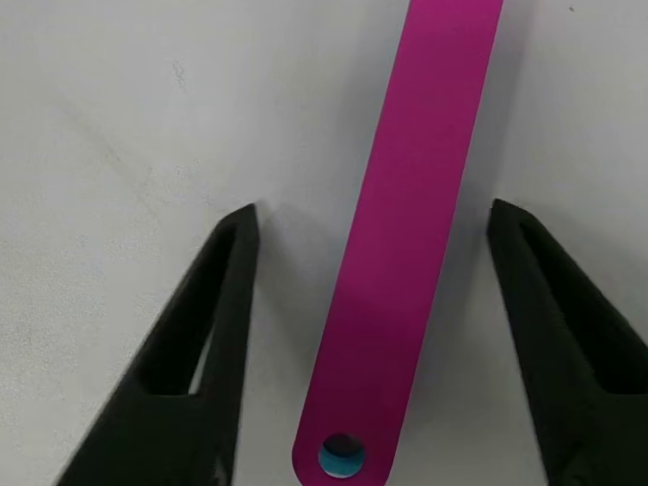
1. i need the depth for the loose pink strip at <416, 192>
The camera is 0.12 metres from the loose pink strip at <416, 192>.
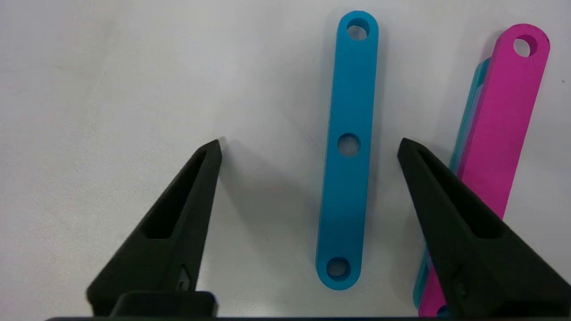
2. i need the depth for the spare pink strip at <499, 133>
The camera is 0.11 metres from the spare pink strip at <499, 133>.
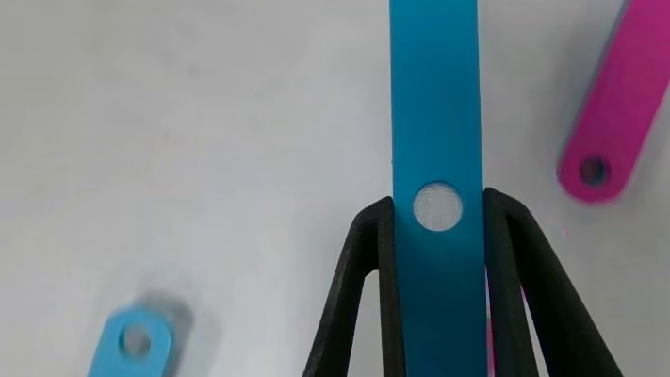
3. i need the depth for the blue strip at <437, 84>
The camera is 0.13 metres from the blue strip at <437, 84>.
